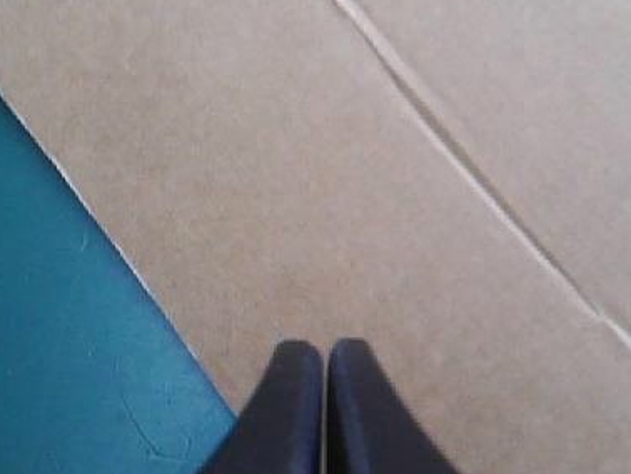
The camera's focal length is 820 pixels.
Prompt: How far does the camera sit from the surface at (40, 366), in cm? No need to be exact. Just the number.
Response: 24

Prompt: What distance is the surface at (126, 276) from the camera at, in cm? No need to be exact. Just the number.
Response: 25

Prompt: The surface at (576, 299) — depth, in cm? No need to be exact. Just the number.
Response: 22

